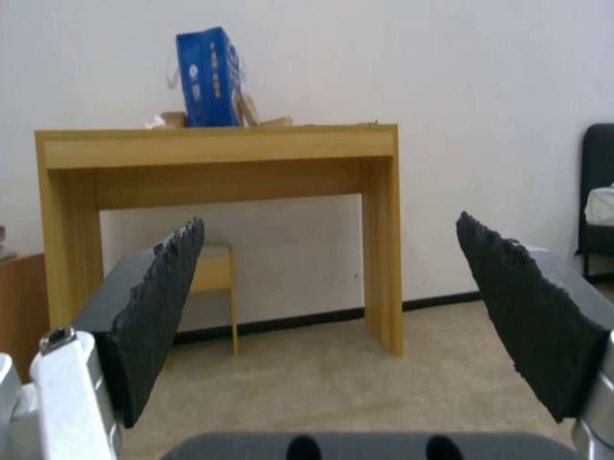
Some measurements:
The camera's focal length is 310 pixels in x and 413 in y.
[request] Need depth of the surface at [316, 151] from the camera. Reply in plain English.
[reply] The surface at [316, 151] is at a depth of 1.31 m.
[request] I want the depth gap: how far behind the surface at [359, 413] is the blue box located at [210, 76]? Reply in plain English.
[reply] Relative to the camera, the blue box located at [210, 76] is deeper than the surface at [359, 413] by 0.20 m.
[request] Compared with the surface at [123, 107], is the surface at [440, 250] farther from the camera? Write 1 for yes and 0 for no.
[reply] 1
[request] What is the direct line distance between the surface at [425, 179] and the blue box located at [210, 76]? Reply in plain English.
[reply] A straight line from the surface at [425, 179] to the blue box located at [210, 76] would be 1.25 m long.
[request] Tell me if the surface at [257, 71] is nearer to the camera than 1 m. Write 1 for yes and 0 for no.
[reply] 0
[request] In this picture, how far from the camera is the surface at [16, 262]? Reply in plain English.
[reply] From the lens, the surface at [16, 262] is about 1.16 m away.
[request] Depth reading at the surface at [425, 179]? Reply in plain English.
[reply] From the look of it, the surface at [425, 179] is 1.83 m from the camera.
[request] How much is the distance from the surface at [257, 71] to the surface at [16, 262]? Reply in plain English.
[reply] Going straight from the surface at [257, 71] to the surface at [16, 262] covers 1.19 m.
